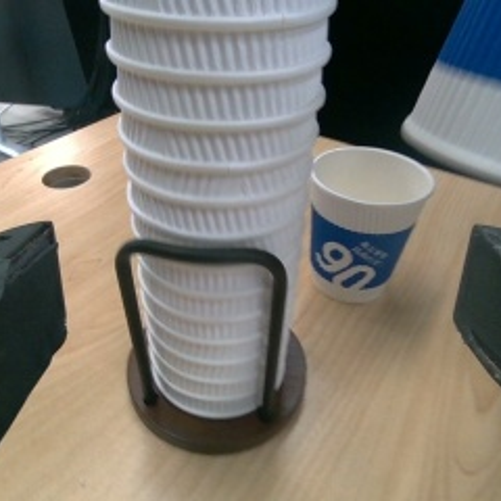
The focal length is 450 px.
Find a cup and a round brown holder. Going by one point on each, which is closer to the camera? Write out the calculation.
Cup: at (370, 182), depth ~ 32.7 cm
Round brown holder: at (205, 435), depth ~ 23.7 cm
Compare the depths: 23.7 < 32.7
Answer: round brown holder
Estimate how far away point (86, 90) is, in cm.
179.8
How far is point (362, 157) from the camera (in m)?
0.324
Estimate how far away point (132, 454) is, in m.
0.240
